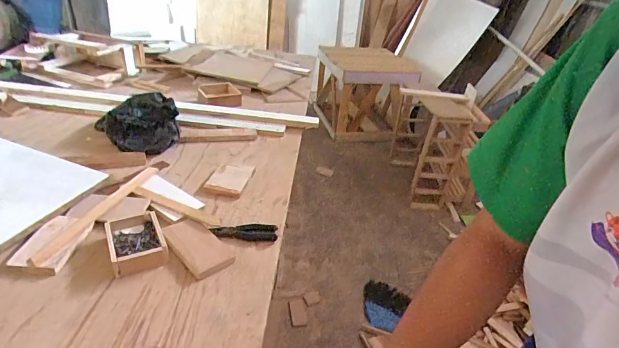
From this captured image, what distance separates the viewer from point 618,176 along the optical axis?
24.6 cm

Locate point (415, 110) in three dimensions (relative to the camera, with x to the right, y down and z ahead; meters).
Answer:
(0.779, -0.471, 2.737)

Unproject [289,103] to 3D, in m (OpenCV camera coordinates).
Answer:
(-0.086, -0.303, 1.587)

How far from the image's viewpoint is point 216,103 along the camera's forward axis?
4.635 feet

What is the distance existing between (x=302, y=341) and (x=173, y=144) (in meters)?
0.90

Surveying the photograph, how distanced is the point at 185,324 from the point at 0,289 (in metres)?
0.33

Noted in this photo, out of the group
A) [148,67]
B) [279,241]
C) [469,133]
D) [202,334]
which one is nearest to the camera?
[202,334]

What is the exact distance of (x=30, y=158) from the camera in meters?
0.90

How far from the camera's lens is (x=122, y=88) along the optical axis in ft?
4.94

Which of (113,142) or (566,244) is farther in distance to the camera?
(113,142)

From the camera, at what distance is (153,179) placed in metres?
0.94

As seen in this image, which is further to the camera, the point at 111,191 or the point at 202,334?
the point at 111,191

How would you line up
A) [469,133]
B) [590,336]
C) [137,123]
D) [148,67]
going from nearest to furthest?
[590,336]
[137,123]
[148,67]
[469,133]

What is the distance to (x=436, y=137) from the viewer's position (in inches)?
85.59

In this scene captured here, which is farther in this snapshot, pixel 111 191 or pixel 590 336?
pixel 111 191

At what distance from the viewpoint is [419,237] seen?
2.04 m

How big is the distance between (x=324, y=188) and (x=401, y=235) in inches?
25.08

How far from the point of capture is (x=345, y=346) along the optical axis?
1.45m

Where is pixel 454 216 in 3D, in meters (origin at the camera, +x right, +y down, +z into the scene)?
(0.836, 0.243, 2.143)

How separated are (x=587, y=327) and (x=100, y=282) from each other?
0.70m

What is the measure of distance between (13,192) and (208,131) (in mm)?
541

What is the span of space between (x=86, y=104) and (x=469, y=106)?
6.703ft

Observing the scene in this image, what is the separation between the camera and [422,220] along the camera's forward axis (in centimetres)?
214.0
